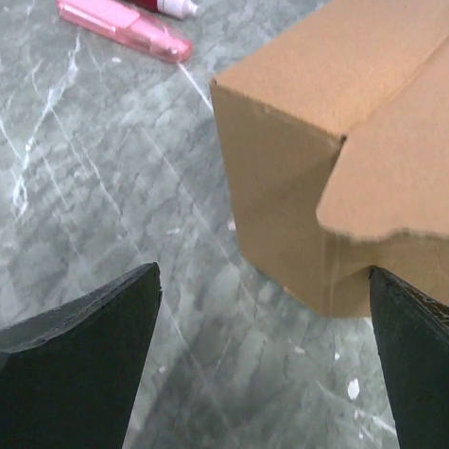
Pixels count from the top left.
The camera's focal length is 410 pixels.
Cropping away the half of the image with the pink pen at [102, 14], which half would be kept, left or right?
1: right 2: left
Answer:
1
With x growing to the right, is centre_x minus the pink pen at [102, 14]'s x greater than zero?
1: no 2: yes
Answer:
2
